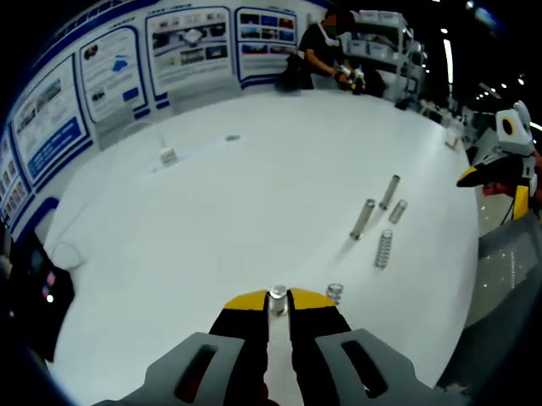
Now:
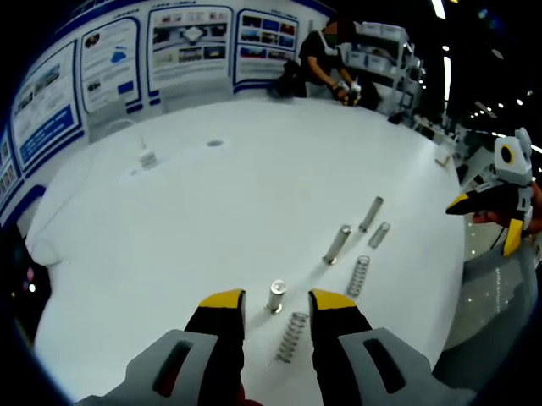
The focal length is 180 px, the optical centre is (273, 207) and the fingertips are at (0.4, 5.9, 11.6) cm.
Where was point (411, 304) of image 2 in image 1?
[432, 275]
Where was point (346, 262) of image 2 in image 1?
[372, 237]
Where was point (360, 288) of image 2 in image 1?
[387, 259]
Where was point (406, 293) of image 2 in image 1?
[427, 266]
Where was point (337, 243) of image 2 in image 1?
[363, 217]
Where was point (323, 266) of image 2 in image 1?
[351, 241]
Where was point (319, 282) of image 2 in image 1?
[348, 256]
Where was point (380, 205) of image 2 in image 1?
[397, 183]
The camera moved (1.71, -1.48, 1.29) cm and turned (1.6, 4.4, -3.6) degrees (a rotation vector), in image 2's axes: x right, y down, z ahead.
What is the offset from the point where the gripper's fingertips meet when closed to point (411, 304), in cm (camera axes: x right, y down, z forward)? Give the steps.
Same point in image 1: (432, 275)
Lens distortion: too large to triangulate
Depth: about 15.1 cm
Right of the camera: about 17.2 cm
Down from the camera: about 12.1 cm
From the fingertips = (right, down, depth) - fingertips = (17.2, 12.1, 15.1) - (0.4, 5.9, 11.6) = (16.8, 6.2, 3.5) cm
Would the fingertips close on that exact spot? no
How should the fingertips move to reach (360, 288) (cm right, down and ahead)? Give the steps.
Same point in image 1: (387, 259)
Lens distortion: too large to triangulate
Depth: about 16.7 cm
Right of the camera: about 9.5 cm
Down from the camera: about 9.0 cm
From the fingertips = (right, down, depth) - fingertips = (9.5, 9.0, 16.7) - (0.4, 5.9, 11.6) = (9.1, 3.1, 5.1) cm
Would the fingertips close on that exact spot? no
